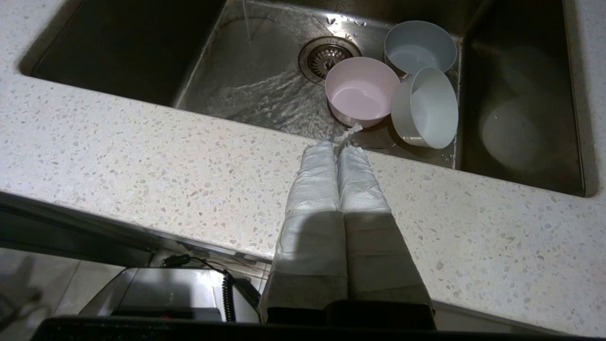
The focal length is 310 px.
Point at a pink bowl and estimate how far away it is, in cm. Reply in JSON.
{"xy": [361, 90], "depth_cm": 50.9}
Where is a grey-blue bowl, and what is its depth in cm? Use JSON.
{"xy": [419, 46], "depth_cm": 53.0}
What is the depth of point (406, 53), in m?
0.537
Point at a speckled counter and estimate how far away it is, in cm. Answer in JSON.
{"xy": [142, 156], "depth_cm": 23.6}
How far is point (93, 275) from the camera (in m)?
0.956
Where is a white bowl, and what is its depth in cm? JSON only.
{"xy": [428, 108], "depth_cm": 45.2}
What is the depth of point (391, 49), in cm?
53.3
